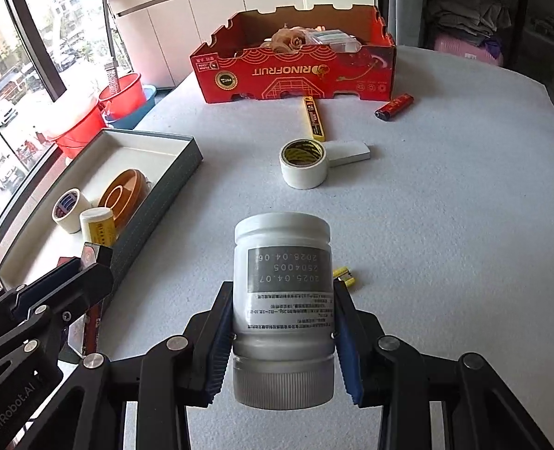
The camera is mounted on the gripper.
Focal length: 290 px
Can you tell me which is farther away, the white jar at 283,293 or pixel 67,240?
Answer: pixel 67,240
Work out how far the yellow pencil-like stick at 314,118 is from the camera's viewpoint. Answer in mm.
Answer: about 345 millimetres
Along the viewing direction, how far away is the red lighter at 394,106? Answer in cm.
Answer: about 33.9 centimetres
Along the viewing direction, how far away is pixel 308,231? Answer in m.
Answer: about 0.101 metres
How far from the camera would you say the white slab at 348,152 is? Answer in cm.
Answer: about 30.0 centimetres
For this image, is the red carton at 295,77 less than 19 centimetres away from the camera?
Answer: nope
